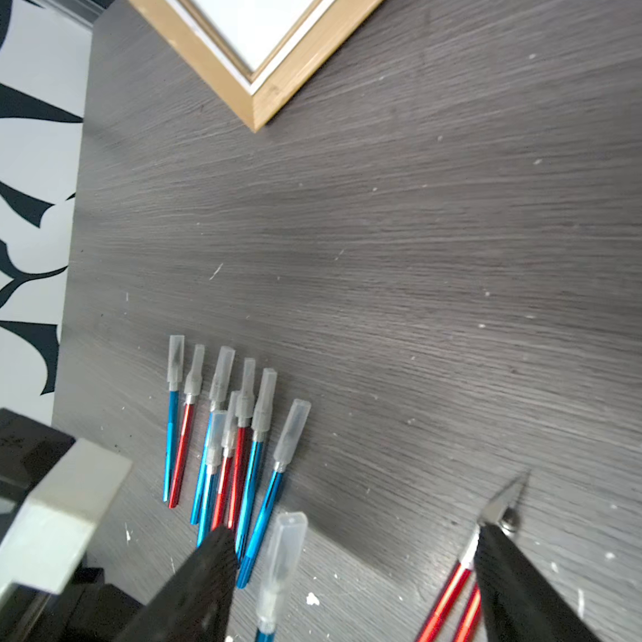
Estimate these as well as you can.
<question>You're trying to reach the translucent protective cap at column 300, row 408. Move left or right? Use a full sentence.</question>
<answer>To line up with the translucent protective cap at column 300, row 408, the gripper must shift left.</answer>
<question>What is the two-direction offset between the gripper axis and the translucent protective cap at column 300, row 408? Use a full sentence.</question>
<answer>To line the gripper up with the translucent protective cap at column 300, row 408 in its own frame, it should move 4.4 cm to the left and 6.8 cm down.</answer>
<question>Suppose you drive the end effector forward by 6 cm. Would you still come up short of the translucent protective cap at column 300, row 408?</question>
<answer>Yes.</answer>
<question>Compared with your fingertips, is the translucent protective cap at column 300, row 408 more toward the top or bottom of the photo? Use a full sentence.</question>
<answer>The translucent protective cap at column 300, row 408 is nearer the top of the photo than the fingertips.</answer>
